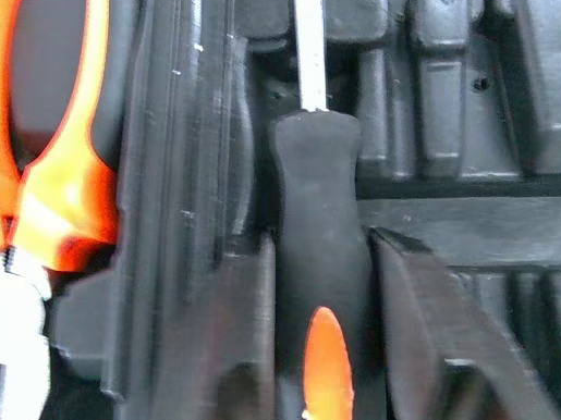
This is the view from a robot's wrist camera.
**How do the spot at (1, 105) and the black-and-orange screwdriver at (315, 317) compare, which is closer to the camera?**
the black-and-orange screwdriver at (315, 317)

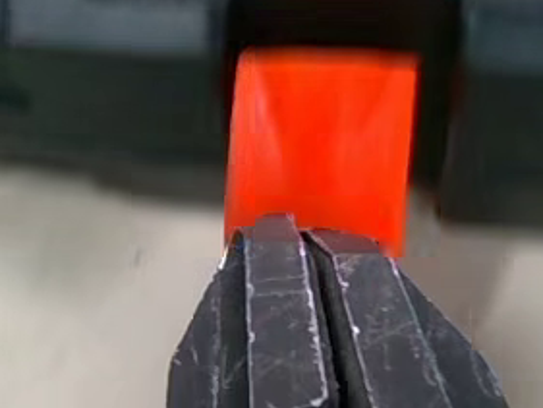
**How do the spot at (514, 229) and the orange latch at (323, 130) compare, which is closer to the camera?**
the orange latch at (323, 130)

